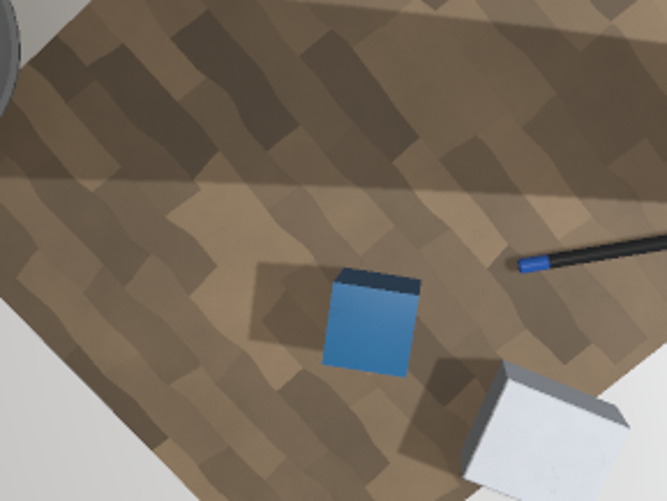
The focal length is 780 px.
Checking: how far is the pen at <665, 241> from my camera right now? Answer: 13.5 inches
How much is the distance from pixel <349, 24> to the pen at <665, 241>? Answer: 6.9 inches
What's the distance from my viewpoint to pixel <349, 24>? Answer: 14.0 inches
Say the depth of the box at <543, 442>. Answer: 13.4 inches
